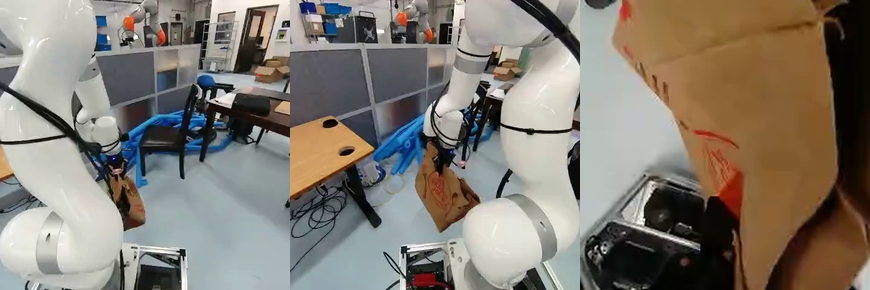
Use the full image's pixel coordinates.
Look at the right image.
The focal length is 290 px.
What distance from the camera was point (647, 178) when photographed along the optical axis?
75.2 cm

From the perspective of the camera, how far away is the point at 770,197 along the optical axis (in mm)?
78

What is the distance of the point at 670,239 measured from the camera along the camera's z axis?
21.94 inches

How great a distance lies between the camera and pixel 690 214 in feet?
2.461

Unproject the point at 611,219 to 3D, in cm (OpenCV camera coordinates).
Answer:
(-20.7, 13.9, 55.5)

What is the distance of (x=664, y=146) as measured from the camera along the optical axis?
0.840 metres

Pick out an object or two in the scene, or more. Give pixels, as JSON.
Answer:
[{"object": "bag", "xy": [758, 70]}]

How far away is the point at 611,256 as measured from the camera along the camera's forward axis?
1.638ft

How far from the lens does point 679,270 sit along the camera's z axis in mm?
125

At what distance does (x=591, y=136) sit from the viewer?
855 mm

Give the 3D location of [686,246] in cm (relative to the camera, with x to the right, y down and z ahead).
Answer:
(-7.1, 19.2, 55.5)
